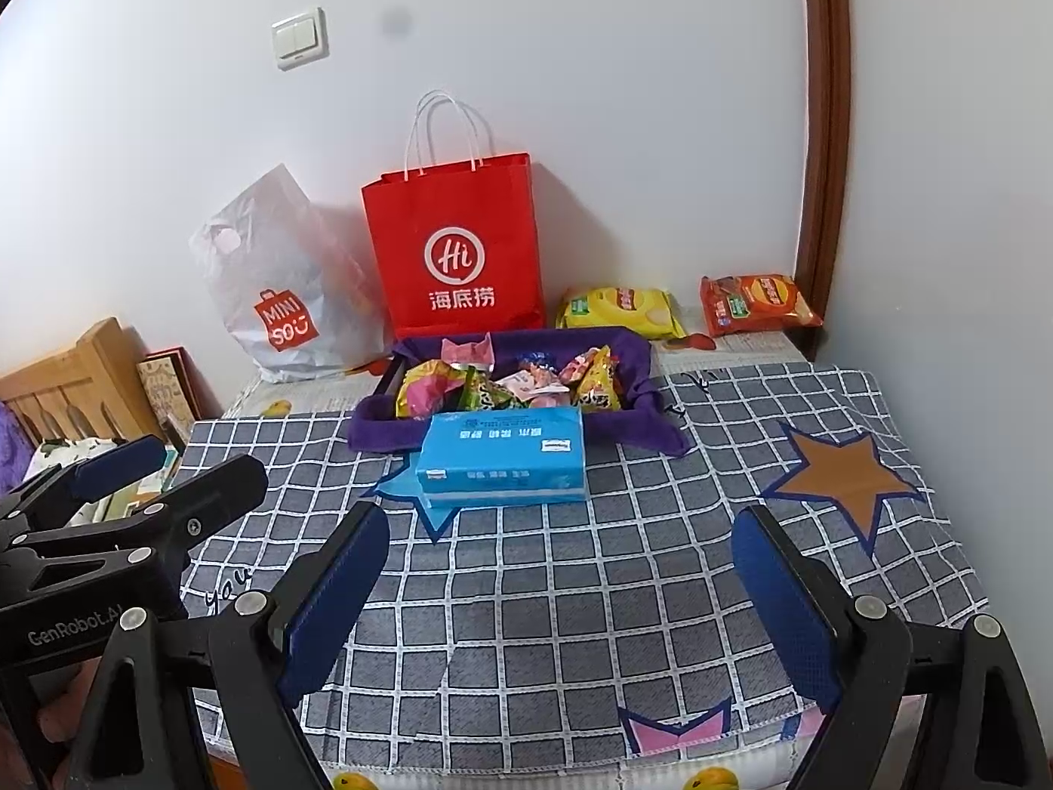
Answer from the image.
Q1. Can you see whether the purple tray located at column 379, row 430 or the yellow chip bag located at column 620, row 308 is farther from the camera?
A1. The yellow chip bag sits farther back.

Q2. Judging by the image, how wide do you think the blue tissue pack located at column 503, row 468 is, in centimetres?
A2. About 9.3 centimetres across.

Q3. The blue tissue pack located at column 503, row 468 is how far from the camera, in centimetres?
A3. It's 40.5 centimetres away.

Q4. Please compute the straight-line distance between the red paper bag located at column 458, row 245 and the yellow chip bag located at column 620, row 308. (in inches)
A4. That's roughly 10.1 inches.

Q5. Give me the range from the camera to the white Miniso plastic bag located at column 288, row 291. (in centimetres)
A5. The white Miniso plastic bag located at column 288, row 291 sits about 56.8 centimetres away.

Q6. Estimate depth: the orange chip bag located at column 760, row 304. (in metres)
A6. Roughly 0.689 metres.

